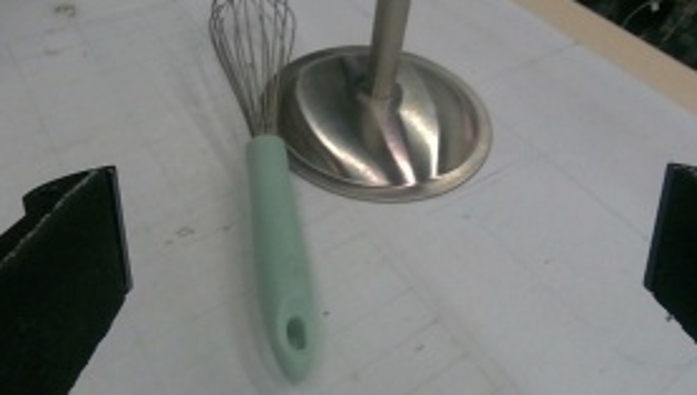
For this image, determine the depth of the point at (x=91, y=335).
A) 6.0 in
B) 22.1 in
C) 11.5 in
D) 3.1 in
D

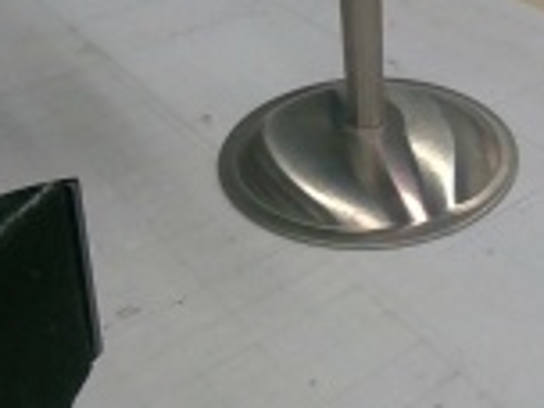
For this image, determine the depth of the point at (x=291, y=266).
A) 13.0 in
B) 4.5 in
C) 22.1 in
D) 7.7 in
A

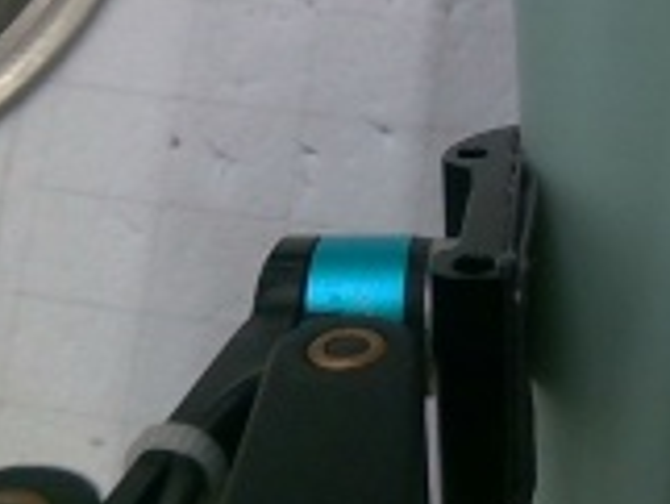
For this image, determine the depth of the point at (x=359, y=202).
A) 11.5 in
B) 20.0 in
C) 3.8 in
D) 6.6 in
D

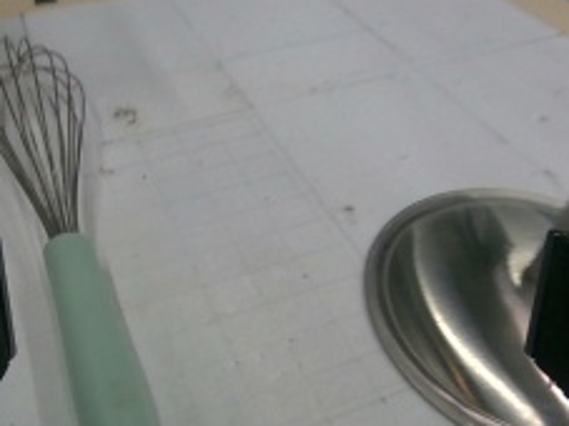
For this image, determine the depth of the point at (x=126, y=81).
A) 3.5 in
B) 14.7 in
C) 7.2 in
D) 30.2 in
B

